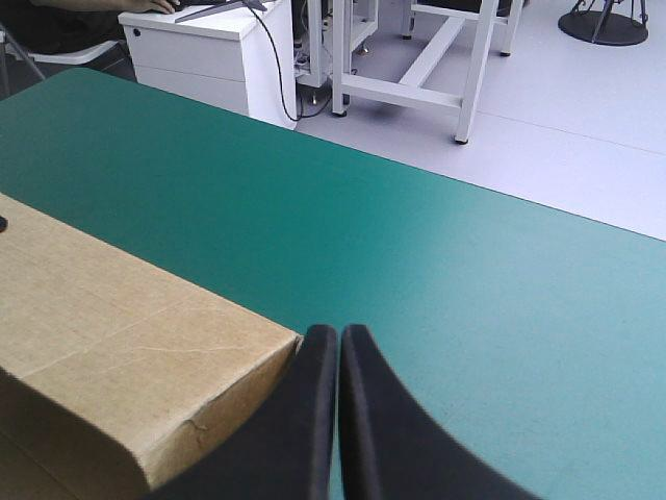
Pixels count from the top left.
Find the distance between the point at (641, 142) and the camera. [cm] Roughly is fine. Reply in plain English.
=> The range from the camera to the point at (641, 142) is 199 cm.
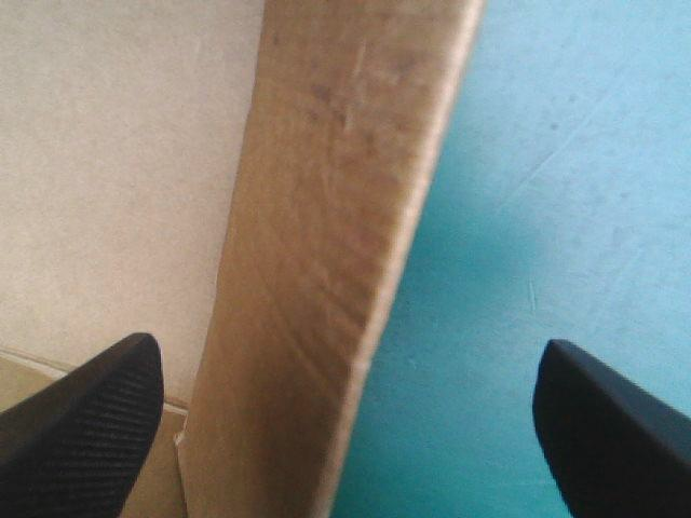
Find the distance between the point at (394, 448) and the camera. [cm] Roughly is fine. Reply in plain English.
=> The range from the camera to the point at (394, 448) is 20 cm.
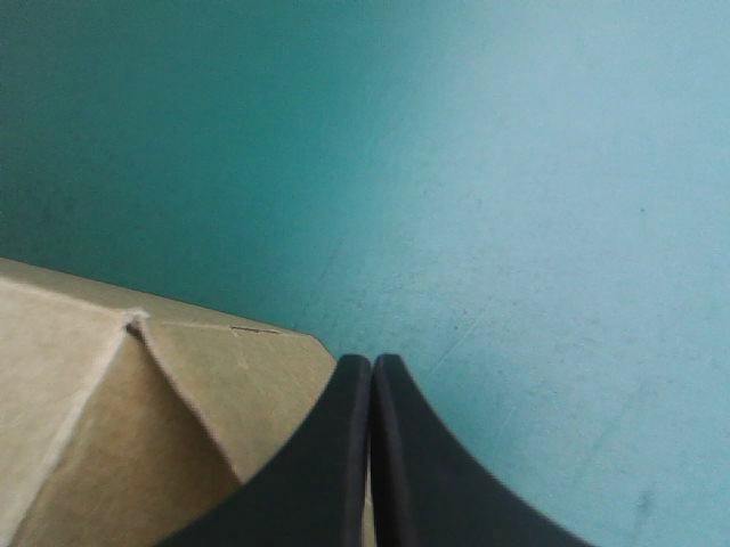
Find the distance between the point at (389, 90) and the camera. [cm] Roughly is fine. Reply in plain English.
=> The range from the camera to the point at (389, 90) is 35 cm.
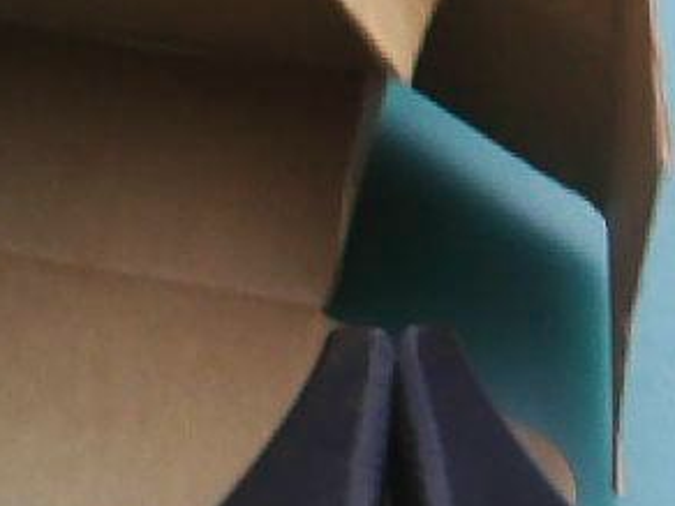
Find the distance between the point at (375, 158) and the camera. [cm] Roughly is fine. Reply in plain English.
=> The range from the camera to the point at (375, 158) is 45 cm.
